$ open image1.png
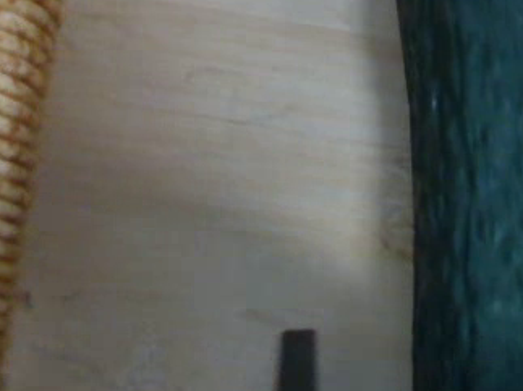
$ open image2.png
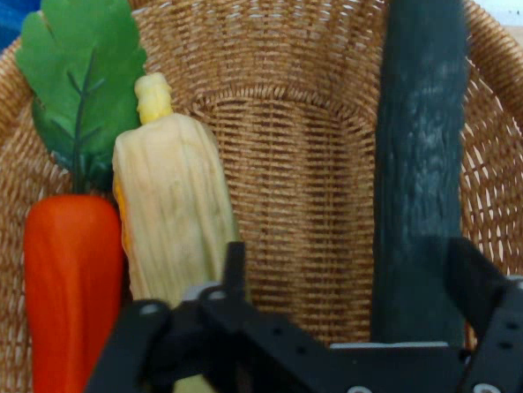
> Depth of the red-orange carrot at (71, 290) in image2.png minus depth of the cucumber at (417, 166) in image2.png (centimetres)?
Roughly 5.5 cm farther from the camera.
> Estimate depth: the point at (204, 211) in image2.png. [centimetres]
Close to 23.4 cm.
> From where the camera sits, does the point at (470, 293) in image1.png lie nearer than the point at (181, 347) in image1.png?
Yep.
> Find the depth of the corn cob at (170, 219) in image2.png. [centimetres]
Estimated at 23.0 cm.
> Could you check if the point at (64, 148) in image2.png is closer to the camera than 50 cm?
Yep.
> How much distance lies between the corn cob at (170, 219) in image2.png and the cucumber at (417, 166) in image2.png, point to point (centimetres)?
Approximately 10.7 cm.
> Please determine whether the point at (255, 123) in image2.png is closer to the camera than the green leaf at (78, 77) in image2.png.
Nope.
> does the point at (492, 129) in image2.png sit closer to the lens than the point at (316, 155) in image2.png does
Yep.
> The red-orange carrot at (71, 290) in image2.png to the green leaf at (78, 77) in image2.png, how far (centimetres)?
Roughly 9.5 cm.
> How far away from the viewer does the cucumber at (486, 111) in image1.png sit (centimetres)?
Roughly 18.8 cm from the viewpoint.
